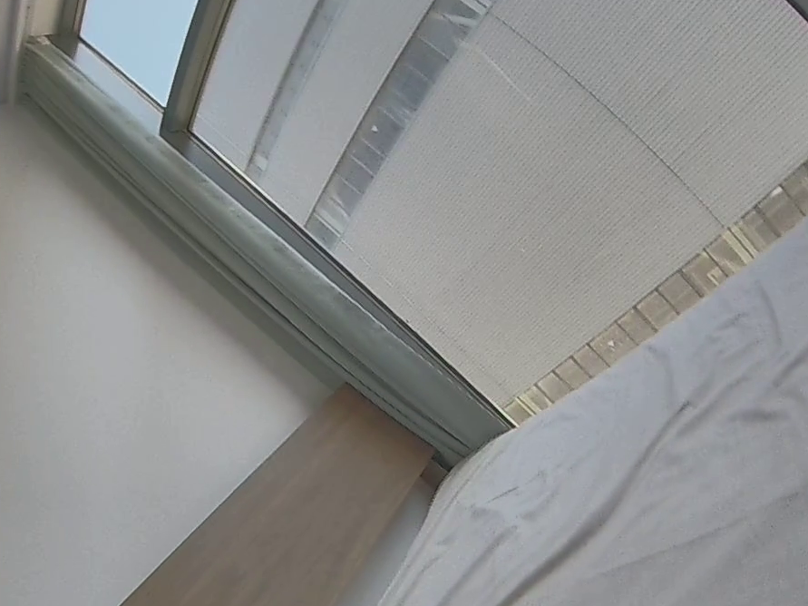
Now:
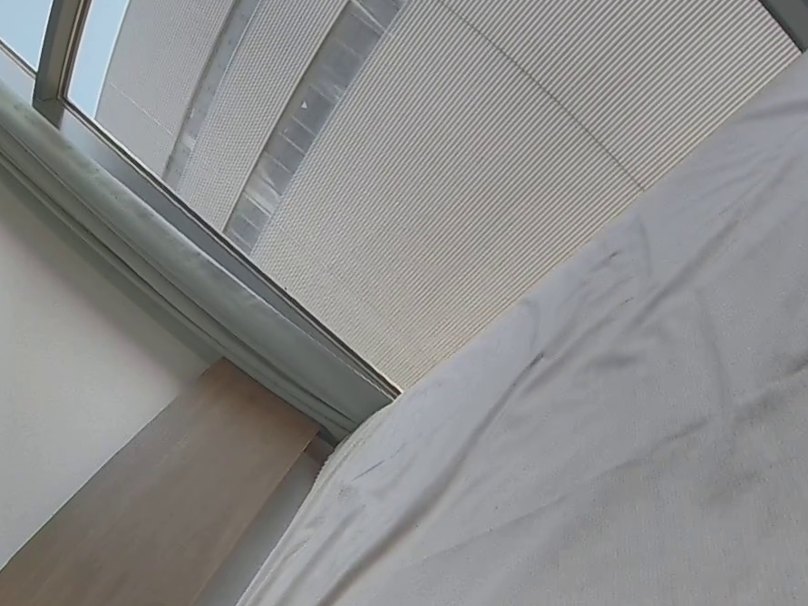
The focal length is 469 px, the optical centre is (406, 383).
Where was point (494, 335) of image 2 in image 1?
[622, 376]
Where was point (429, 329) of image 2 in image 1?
[545, 364]
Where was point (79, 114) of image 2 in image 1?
[206, 148]
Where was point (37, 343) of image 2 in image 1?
[172, 364]
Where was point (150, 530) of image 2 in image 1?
[288, 543]
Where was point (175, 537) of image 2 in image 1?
[311, 550]
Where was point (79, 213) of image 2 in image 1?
[211, 243]
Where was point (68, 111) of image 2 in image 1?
[194, 144]
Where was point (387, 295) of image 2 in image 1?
[508, 332]
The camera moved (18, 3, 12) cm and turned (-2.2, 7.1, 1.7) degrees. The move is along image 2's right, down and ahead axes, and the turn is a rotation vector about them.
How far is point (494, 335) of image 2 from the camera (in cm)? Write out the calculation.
Match in image 1: (622, 376)
Lens distortion: too large to triangulate
Depth ~ 93.2 cm
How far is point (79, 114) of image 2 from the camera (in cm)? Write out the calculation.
Match in image 1: (206, 148)
Lens distortion: too large to triangulate
Depth ~ 130.0 cm
